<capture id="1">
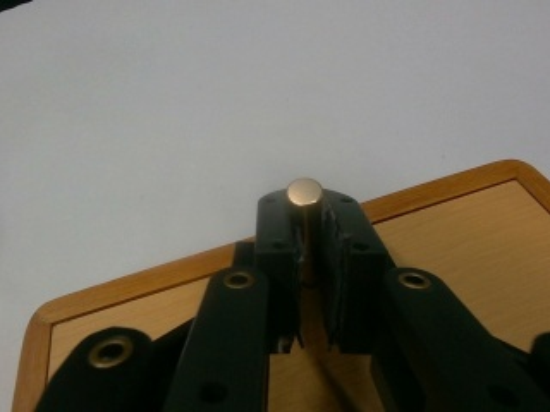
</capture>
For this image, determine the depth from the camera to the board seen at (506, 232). 9.6 cm
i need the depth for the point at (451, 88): 19.2 cm
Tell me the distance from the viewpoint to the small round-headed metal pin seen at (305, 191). 9.5 cm
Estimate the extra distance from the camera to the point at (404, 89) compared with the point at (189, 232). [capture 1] 4.2 cm
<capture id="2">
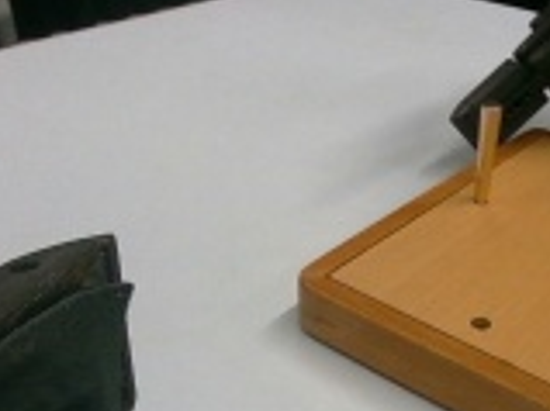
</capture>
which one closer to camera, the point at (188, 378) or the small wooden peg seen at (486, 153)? The point at (188, 378)
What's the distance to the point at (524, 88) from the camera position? 32.0 cm
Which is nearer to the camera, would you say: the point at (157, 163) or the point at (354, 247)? The point at (354, 247)
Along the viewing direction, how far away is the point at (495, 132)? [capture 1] 16.8 cm
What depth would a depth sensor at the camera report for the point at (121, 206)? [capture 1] 16.6 cm
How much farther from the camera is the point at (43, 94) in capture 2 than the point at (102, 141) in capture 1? 25.5 cm
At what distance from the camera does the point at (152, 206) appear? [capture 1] 16.4 cm
